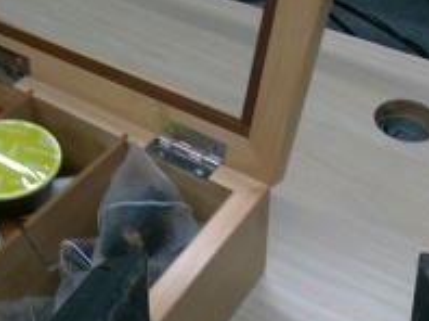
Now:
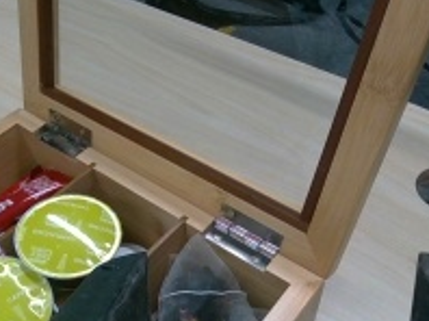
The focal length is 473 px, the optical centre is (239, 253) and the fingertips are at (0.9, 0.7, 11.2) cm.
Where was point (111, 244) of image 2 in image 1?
[50, 166]
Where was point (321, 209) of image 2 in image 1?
[260, 110]
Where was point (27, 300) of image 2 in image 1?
out of view
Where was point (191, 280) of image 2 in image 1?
[133, 195]
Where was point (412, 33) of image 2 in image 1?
out of view
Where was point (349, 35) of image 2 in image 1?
out of view
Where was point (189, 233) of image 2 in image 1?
[130, 149]
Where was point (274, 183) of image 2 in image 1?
[213, 91]
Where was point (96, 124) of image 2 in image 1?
[32, 50]
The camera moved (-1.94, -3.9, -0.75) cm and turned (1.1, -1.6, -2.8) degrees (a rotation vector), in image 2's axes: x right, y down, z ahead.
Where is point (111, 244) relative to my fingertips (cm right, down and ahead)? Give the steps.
Same point in image 1: (50, 166)
Lens distortion: small
Corrected for the turn = (50, 166) rotated by (-1.1, 1.6, 2.8) degrees = (70, 168)
Shift in y = 168 − 244 = -76 px
Pixels from centre = 168 − 253 = -85 px
Depth = (focal length × move down − pixels from centre × move ahead) ÷ shift = (473 × (-3.9) − (-85) × (-0.75)) ÷ (-76) = (-1844.7 − 63.75) ÷ (-76) = -1908.45 ÷ (-76) = 25.1 cm
Right of the camera = (x − centre x) × depth ÷ focal length = (111 − 239) × 25.1 ÷ 473 = -6.8 cm
Down from the camera = (y − centre y) × depth ÷ focal length = (244 − 253) × 25.1 ÷ 473 = -0.5 cm
From the fingertips = (right, down, depth) − fingertips = (-6.8, -0.5, 25.1) − (0.9, 0.7, 11.2) = (-7.7, -1.2, 13.9) cm
Between the fingers? no
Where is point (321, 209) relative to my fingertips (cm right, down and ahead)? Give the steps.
Same point in image 1: (260, 110)
Lens distortion: small
Corrected for the turn = (260, 110) rotated by (-1.1, 1.6, 2.8) degrees = (280, 121)
Shift in y = 121 − 209 = -88 px
Pixels from centre = 121 − 253 = -132 px
Depth = (focal length × move down − pixels from centre × move ahead) ÷ shift = (473 × (-3.9) − (-132) × (-0.75)) ÷ (-88) = (-1844.7 − 99) ÷ (-88) = -1943.7 ÷ (-88) = 22.1 cm
Right of the camera = (x − centre x) × depth ÷ focal length = (321 − 239) × 22.1 ÷ 473 = 3.8 cm
Down from the camera = (y − centre y) × depth ÷ focal length = (209 − 253) × 22.1 ÷ 473 = -2.1 cm
From the fingertips = (right, down, depth) − fingertips = (3.8, -2.1, 22.1) − (0.9, 0.7, 11.2) = (2.9, -2.8, 10.9) cm
Between the fingers? no
